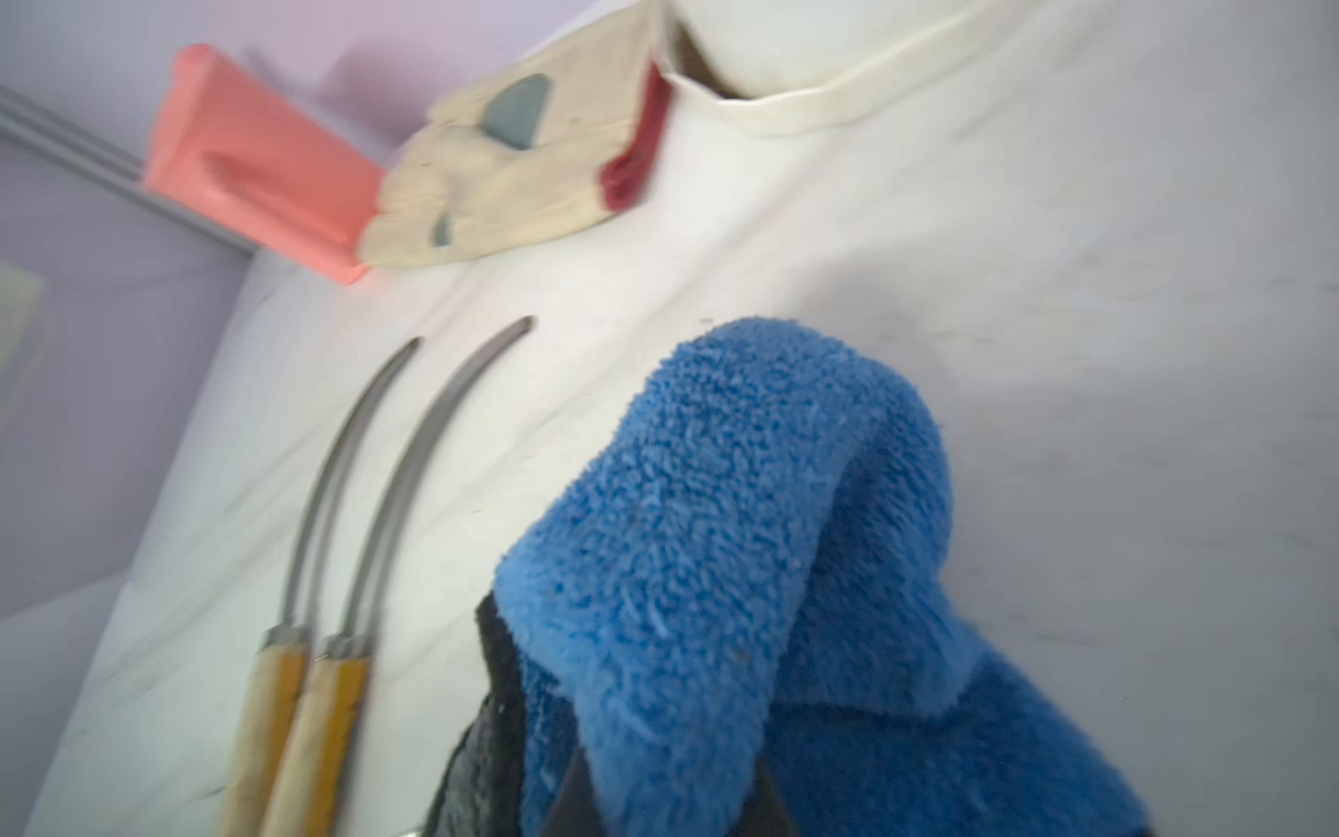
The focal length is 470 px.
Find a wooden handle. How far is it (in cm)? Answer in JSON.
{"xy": [318, 704], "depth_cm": 19.7}
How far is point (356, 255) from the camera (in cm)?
34.2
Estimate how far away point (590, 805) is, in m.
0.059
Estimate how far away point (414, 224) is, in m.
0.301
